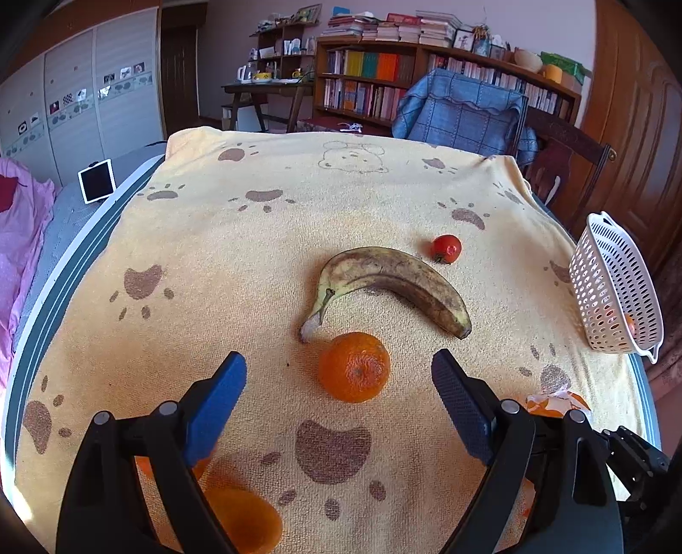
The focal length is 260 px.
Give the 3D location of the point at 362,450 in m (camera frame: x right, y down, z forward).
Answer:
(0.012, 0.097, 0.124)

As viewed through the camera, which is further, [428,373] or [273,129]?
[273,129]

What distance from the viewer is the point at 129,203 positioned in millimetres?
238

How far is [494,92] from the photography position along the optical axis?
2.344 feet

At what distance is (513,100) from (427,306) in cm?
103.2

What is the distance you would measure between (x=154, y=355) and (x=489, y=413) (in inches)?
7.63

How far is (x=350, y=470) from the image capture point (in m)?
0.116

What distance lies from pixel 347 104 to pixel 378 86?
0.895 ft

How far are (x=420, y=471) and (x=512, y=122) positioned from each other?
111.5 centimetres

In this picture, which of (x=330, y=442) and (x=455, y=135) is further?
(x=455, y=135)

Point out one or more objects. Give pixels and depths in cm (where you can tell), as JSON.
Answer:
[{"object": "yellow paw-print towel", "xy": [212, 255], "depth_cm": 20.8}, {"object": "loose orange", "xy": [353, 366], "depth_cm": 12.8}, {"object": "blue cloth", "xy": [461, 114], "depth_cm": 87.0}, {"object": "spotted banana", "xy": [393, 277], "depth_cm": 19.0}, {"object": "tablet", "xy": [97, 181]}, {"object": "small tomato", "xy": [446, 248], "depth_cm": 22.1}]

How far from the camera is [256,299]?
0.186 metres

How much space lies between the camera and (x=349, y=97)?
1.455m

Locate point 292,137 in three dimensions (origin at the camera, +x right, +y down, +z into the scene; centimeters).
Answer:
(-8.2, -23.7, 39.6)

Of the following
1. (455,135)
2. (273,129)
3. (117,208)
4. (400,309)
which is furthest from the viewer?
(273,129)

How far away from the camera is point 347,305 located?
0.634 ft

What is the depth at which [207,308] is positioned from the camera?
6.91 inches

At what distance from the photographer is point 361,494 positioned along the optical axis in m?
0.106
